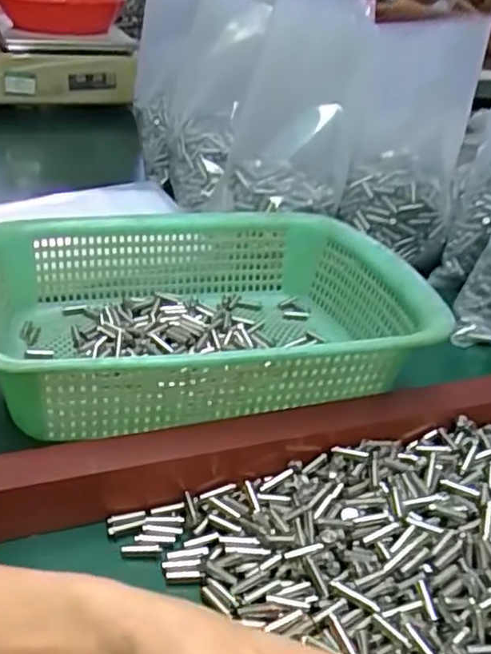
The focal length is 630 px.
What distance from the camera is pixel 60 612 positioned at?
215mm

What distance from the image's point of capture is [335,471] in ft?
1.183

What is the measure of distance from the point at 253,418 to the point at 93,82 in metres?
0.829

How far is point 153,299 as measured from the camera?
526mm

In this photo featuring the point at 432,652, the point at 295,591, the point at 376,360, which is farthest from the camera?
the point at 376,360

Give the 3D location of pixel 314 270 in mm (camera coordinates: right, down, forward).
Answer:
(55, -46, 543)

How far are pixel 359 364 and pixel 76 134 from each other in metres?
0.826

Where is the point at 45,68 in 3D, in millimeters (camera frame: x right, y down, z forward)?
(-310, -396, 987)

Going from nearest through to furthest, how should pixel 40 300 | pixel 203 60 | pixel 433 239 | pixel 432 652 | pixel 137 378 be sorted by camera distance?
1. pixel 432 652
2. pixel 137 378
3. pixel 40 300
4. pixel 433 239
5. pixel 203 60

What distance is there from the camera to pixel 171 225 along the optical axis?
516mm

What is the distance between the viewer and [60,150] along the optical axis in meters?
1.044

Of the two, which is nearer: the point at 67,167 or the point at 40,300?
the point at 40,300

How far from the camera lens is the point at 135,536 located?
319 millimetres

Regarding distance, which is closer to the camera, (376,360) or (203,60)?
(376,360)

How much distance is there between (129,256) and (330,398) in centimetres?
21.8

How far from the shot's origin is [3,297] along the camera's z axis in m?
0.454

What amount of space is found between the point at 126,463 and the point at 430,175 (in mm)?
436

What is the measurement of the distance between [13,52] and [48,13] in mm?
101

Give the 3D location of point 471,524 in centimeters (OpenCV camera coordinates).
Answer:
(12.0, 10.7, 34.6)

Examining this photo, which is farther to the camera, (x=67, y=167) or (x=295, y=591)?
(x=67, y=167)

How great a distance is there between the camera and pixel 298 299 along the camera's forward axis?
0.552m

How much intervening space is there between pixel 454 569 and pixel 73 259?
34.9cm

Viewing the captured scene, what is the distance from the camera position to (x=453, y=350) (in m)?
0.553
